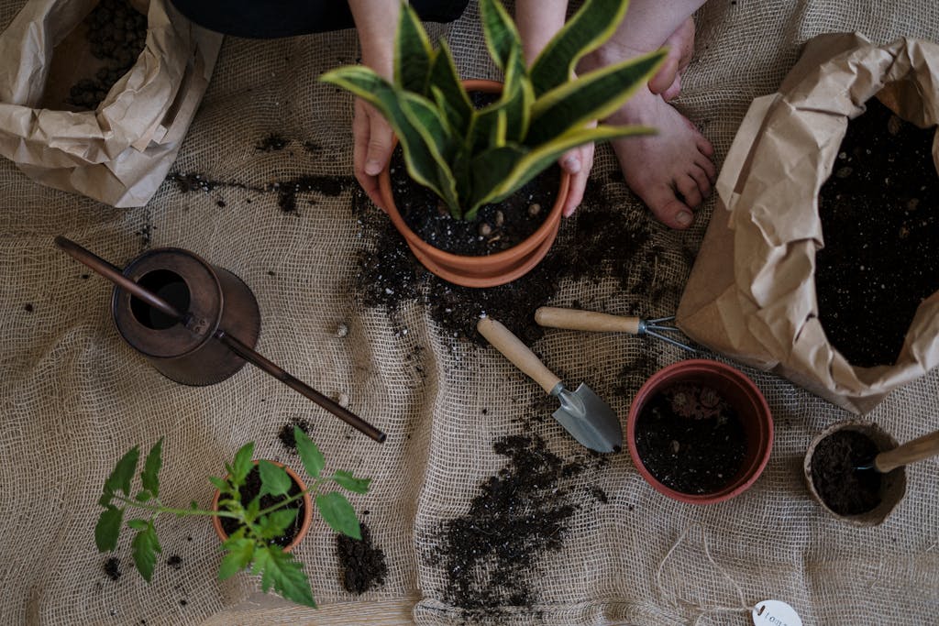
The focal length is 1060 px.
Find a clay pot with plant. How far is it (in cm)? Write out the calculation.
Pixel: (236, 513)
Edge pixels: (103, 511), (356, 515)
Span in pixels = sqrt((356 - 103)^2 + (515 - 511)^2) = 253 px
Physical span ≈ 21.0 cm
Depth = focal length * physical span / span in pixels = 1060 * 21.0 / 253 = 88.0 cm
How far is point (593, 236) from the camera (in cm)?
108.9
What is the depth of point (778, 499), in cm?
105.3
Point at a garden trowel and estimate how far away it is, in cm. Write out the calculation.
Pixel: (572, 403)
Edge pixels: (480, 319), (621, 448)
Span in pixels = sqrt((621 - 480)^2 + (448 - 319)^2) = 191 px
Physical span ≈ 19.0 cm
Depth = focal length * physical span / span in pixels = 1060 * 19.0 / 191 = 105.4 cm
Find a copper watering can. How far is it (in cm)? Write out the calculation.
Pixel: (193, 320)
Edge pixels: (55, 238), (382, 438)
Span in pixels = sqrt((382 - 55)^2 + (438 - 238)^2) = 383 px
Physical span ≈ 36.6 cm
Depth = focal length * physical span / span in pixels = 1060 * 36.6 / 383 = 101.3 cm
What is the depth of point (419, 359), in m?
1.097
